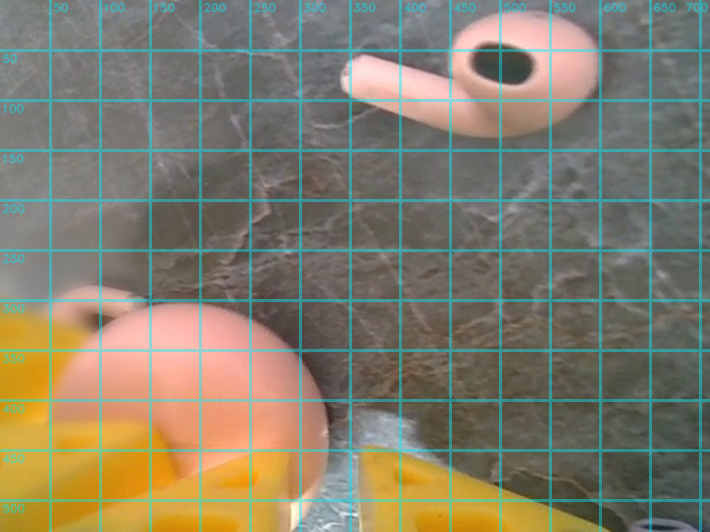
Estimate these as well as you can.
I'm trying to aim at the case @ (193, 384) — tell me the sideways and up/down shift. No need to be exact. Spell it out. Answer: left by two centimetres and up by one centimetre
